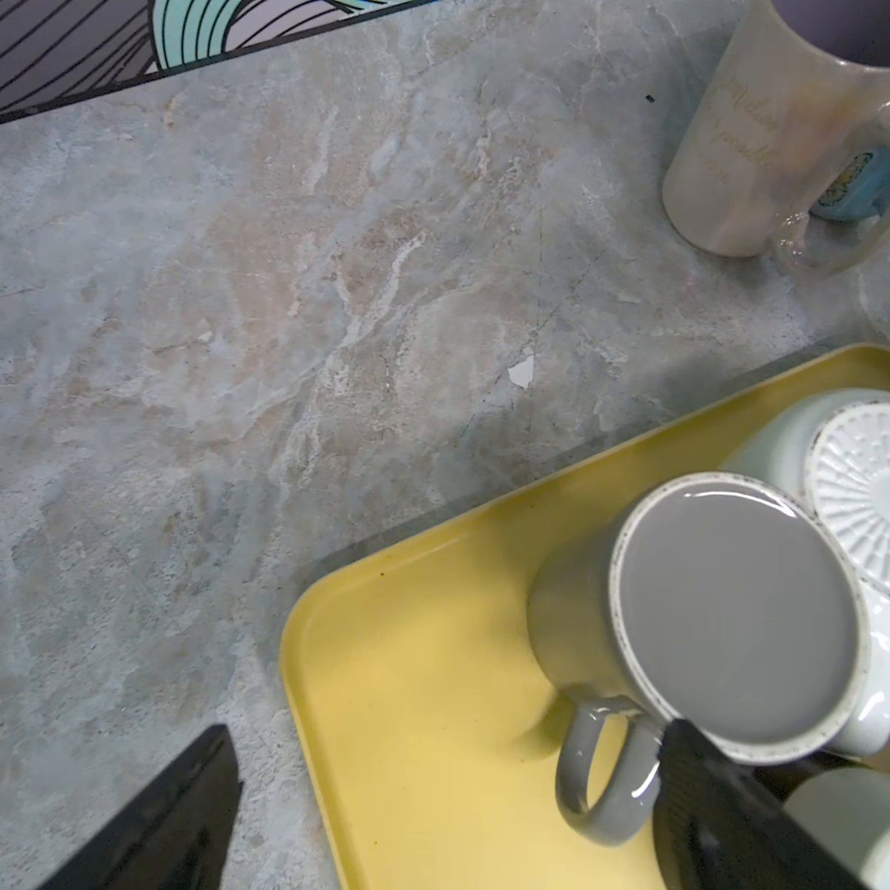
### With two side-by-side cameras at this spot, which would have the bigger pixel offset between views: the gray mug at (701, 613) or the pale mug at (819, 72)?
The gray mug

### Gripper's trailing side when heading for the pale mug at (819, 72), camera view: left or right?
Left

